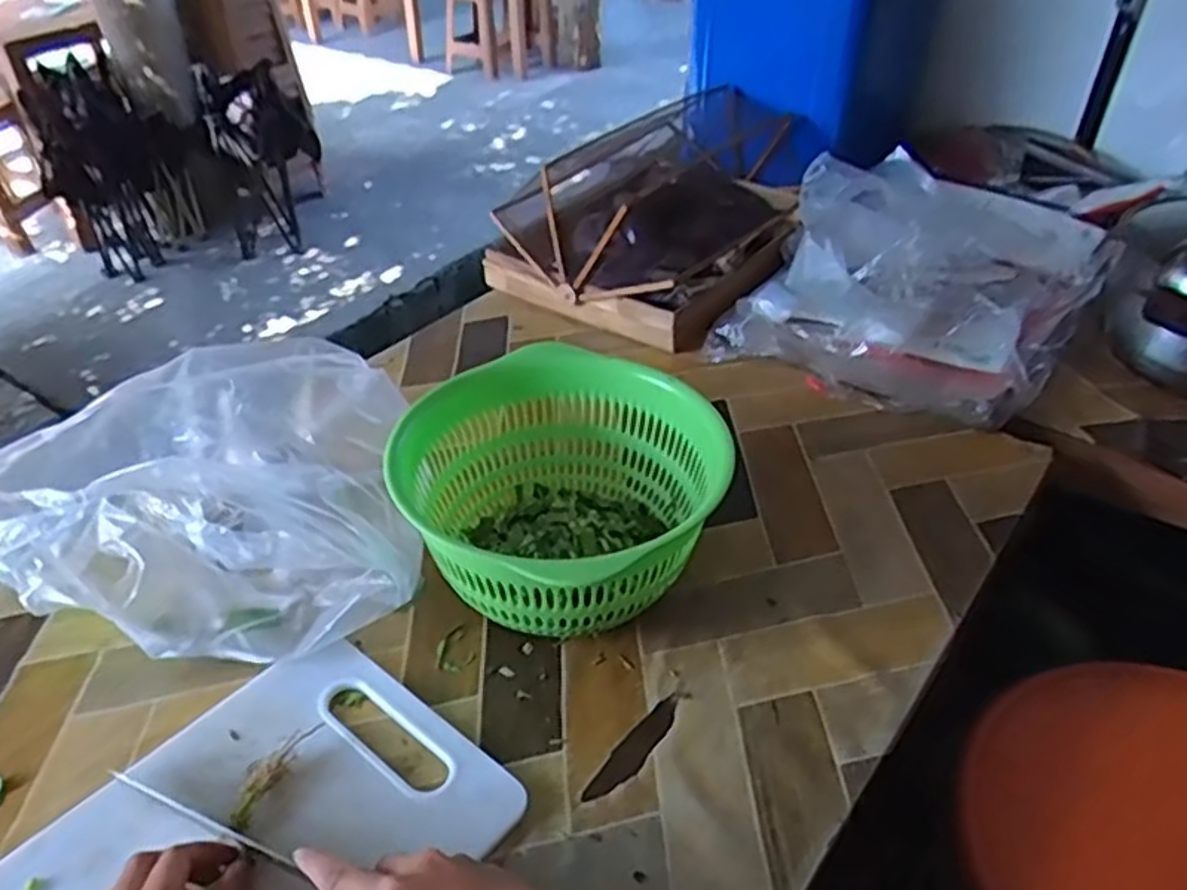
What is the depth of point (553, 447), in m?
0.52
